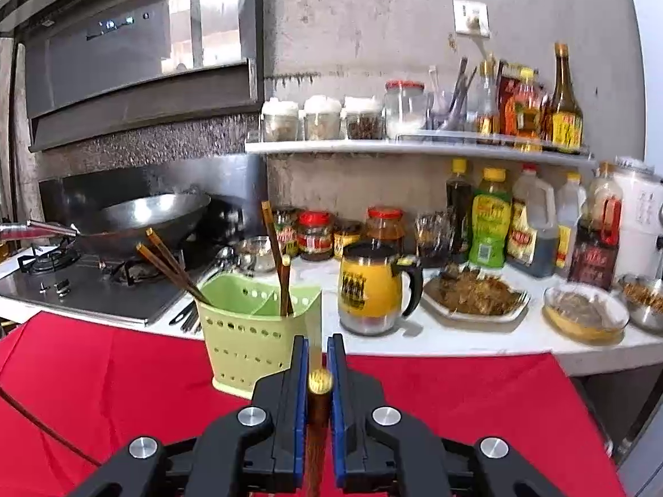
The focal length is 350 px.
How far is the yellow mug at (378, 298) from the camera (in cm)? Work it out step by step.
Physical size ≈ 14.2 cm
Endpoints: (375, 334), (385, 244)
Apparent size = sqrt((385 - 375)^2 + (334 - 244)^2) = 91 px
Depth = focal length * physical size / apparent size = 350 * 14.2 / 91 = 54.6 cm
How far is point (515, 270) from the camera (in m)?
0.756
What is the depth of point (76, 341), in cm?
50.5
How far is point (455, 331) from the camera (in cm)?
53.7
